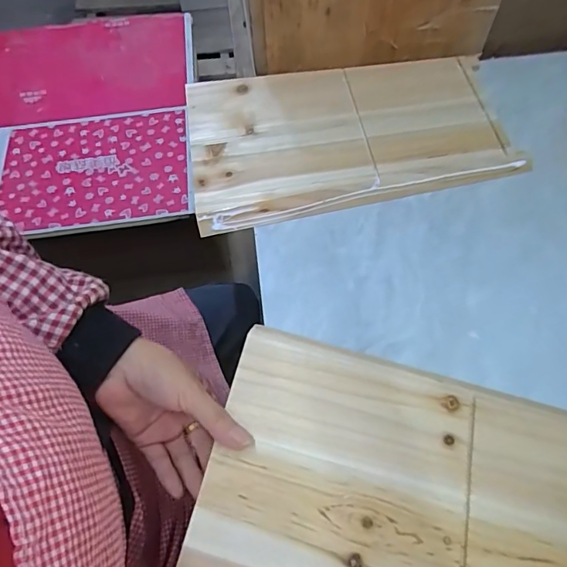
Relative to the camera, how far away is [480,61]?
0.603 metres

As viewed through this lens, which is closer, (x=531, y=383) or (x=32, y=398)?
(x=32, y=398)

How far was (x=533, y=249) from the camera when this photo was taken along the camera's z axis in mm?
472

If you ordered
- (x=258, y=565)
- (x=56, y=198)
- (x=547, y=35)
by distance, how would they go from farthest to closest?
1. (x=56, y=198)
2. (x=547, y=35)
3. (x=258, y=565)

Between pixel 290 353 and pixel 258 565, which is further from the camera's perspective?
pixel 290 353

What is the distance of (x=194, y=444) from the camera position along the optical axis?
16.44 inches

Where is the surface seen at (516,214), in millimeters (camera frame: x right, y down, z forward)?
(251, -75, 490)

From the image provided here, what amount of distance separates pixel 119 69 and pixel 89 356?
91.8 centimetres

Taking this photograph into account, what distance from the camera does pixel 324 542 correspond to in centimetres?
33.7

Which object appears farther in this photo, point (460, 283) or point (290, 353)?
point (460, 283)

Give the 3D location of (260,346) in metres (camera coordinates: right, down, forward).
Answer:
(-0.021, 0.057, 0.411)

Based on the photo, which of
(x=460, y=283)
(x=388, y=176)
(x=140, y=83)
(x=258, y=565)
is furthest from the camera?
(x=140, y=83)

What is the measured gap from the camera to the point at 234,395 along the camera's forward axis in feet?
1.272

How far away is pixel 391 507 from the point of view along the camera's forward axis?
0.346 meters

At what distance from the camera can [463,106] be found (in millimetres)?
541

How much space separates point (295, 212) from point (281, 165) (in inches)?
2.36

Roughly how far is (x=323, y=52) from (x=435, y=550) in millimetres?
551

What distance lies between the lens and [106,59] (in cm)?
105.1

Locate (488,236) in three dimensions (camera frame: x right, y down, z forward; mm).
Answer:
(216, -49, 479)

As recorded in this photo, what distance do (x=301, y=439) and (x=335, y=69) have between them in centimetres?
45.5

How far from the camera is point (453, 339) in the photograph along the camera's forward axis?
426mm

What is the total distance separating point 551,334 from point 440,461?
172 millimetres

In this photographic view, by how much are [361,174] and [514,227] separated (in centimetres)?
17.1
